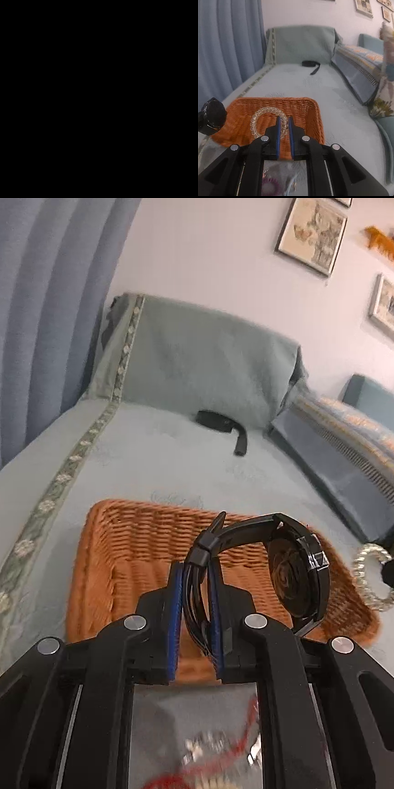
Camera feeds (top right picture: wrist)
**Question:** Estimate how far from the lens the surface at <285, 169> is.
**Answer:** Approximately 18.3 centimeters.

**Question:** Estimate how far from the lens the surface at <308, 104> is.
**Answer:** Approximately 30.0 centimeters.

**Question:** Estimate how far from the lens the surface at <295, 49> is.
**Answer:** Approximately 96.1 centimeters.

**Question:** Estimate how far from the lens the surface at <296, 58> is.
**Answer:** Approximately 98.8 centimeters.

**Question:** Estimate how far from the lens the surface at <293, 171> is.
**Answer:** Approximately 17.8 centimeters.

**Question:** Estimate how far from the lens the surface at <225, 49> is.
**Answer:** Approximately 48.6 centimeters.

